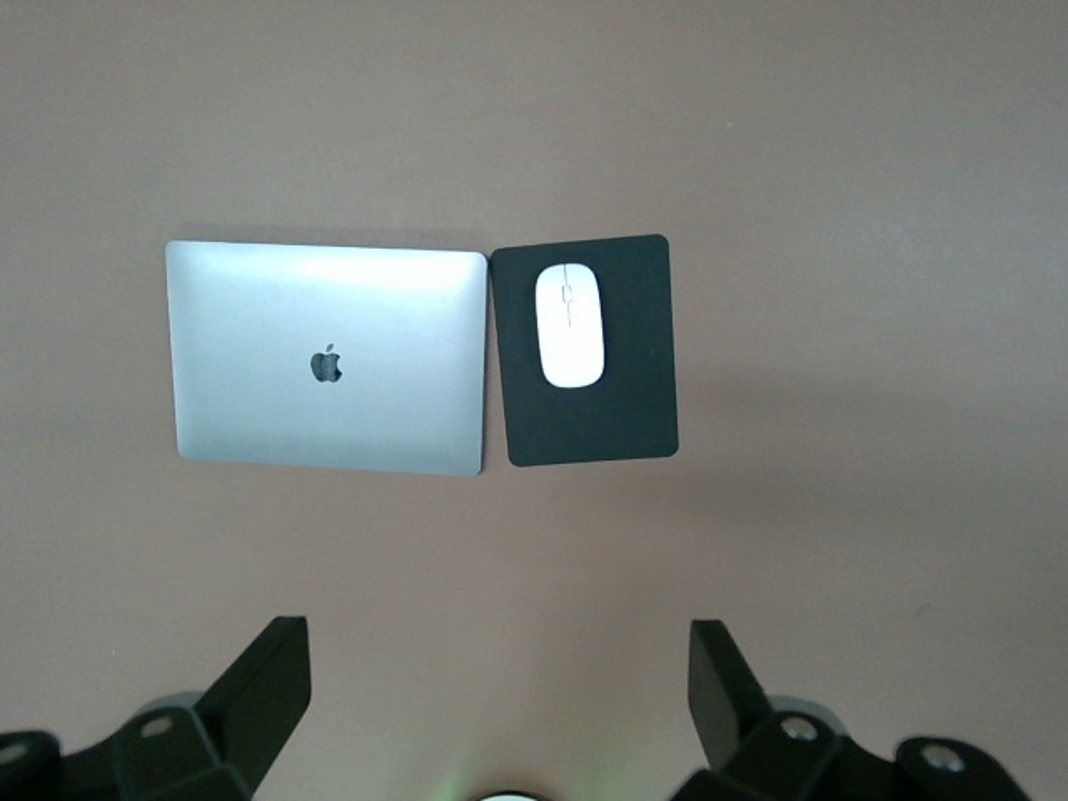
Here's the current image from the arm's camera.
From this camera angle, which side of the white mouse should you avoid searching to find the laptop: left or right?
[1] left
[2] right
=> 2
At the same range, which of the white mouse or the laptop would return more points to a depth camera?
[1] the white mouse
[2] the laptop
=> 2
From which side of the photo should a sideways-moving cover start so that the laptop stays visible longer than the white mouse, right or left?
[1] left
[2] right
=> 2
